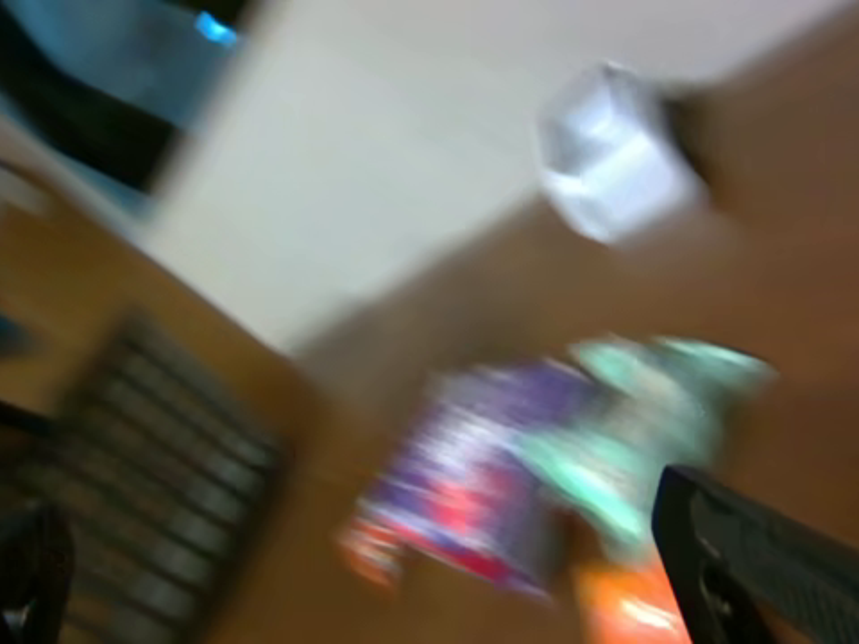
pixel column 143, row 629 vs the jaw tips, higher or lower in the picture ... lower
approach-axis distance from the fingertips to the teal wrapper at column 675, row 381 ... 17.3 cm
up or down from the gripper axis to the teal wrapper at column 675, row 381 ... down
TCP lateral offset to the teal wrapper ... right: 16.0 cm
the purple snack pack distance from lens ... 33.2 cm
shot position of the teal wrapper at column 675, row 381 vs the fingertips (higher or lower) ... higher
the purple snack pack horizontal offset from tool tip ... right: 6.0 cm
